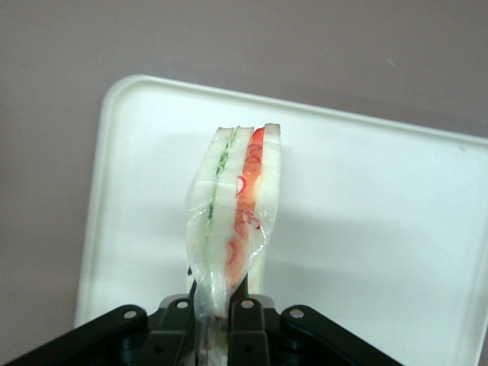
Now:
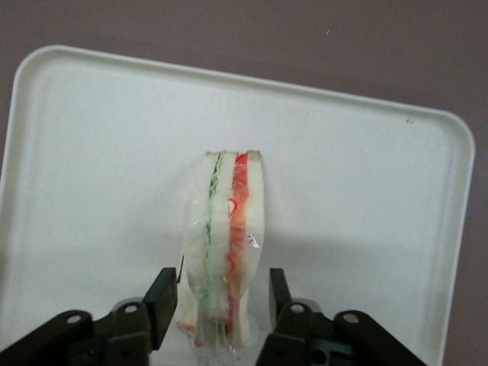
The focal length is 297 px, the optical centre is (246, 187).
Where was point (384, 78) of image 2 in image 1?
[440, 107]
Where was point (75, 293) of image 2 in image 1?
[156, 296]
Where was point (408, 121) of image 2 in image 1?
[459, 148]
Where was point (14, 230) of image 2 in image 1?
[105, 241]
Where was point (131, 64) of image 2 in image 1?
[208, 93]
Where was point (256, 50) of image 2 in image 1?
[322, 80]
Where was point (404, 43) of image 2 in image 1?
[461, 74]
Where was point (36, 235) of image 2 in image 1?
[123, 246]
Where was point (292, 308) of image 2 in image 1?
on the gripper
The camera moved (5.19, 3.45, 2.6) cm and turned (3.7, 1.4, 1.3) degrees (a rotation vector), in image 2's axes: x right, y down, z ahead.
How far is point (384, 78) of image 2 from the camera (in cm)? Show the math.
In image 1: (440, 107)
Lens distortion: small
Without the rotation = (440, 107) rotated by (-3.7, -1.4, -1.3) degrees = (425, 124)
Disparity in y = 124 - 78 = 46 px
Pixels from centre = 124 - 187 = -63 px
Depth = (focal length * move down - pixels from centre * move ahead) / disparity = (297 * 3.45 - (-63) * 2.6) / 46 = (1024.65 - (-163.8)) / 46 = 1188.45 / 46 = 25.8 cm
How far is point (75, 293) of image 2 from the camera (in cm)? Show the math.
In image 1: (156, 296)
Lens distortion: small
Without the rotation = (156, 296) rotated by (-3.7, -1.4, -1.3) degrees = (148, 321)
Disparity in x = 148 - 75 = 73 px
Pixels from centre = 148 - 246 = -98 px
Depth = (focal length * move right - pixels from centre * move ahead) / disparity = (297 * 5.19 - (-98) * 2.6) / 73 = (1541.43 - (-254.8)) / 73 = 1796.23 / 73 = 24.6 cm
